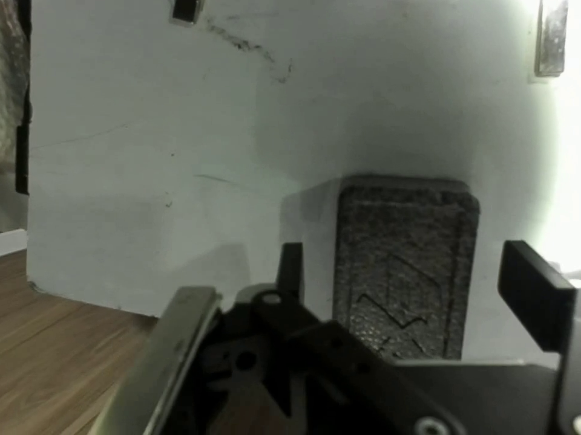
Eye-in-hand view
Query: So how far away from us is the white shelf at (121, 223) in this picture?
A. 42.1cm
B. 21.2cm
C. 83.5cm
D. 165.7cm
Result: B. 21.2cm
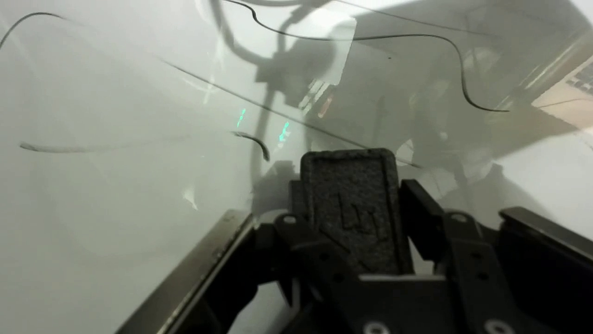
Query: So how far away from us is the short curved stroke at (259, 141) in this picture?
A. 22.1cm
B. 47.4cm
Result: A. 22.1cm
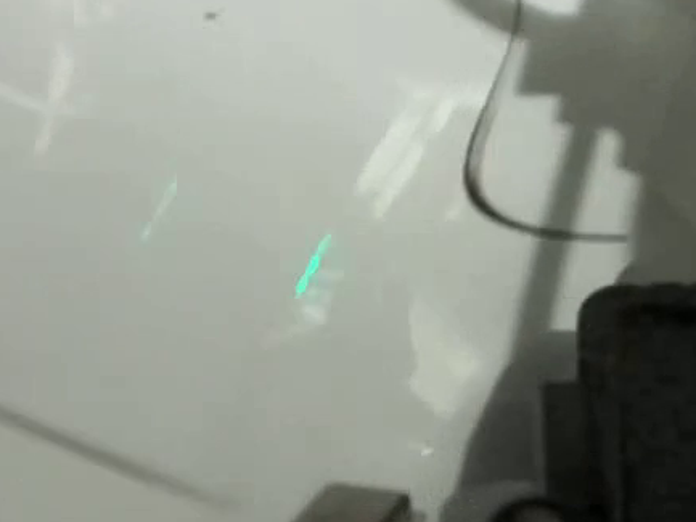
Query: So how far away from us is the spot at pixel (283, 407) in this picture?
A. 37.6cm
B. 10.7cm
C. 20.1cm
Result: C. 20.1cm
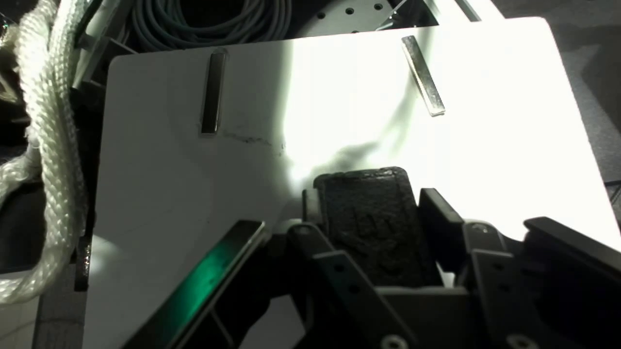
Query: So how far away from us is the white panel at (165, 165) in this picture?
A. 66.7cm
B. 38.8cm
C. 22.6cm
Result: C. 22.6cm
